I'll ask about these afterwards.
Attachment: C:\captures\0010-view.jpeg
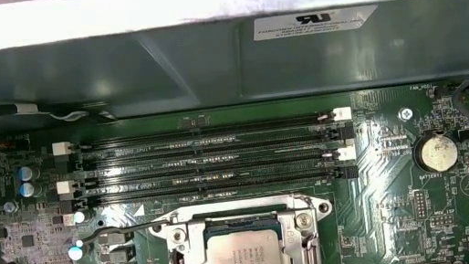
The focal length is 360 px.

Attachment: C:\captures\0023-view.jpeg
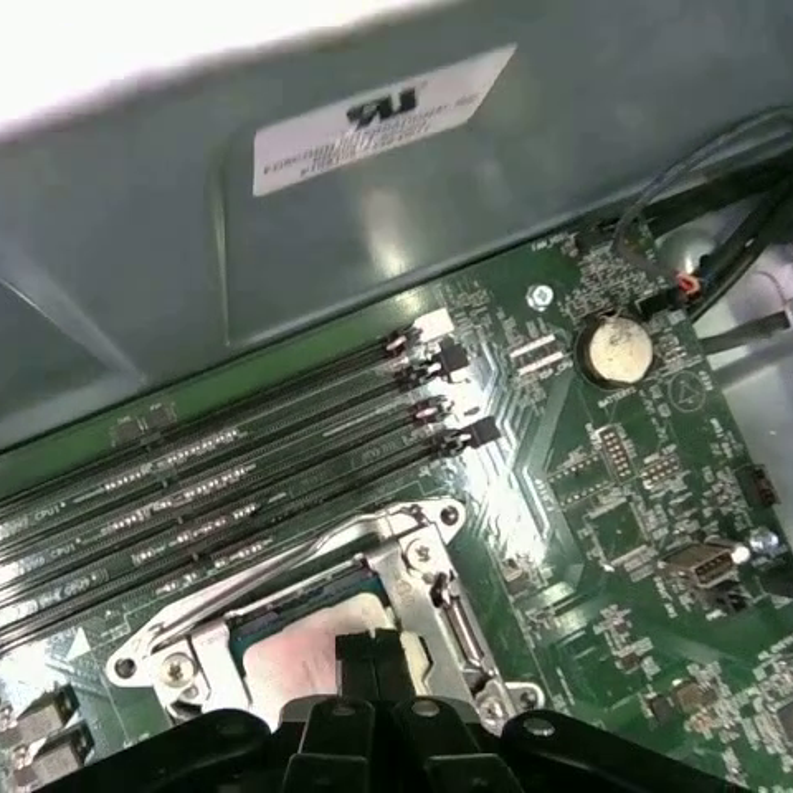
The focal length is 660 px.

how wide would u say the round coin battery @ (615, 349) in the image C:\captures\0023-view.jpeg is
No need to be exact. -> 2 centimetres
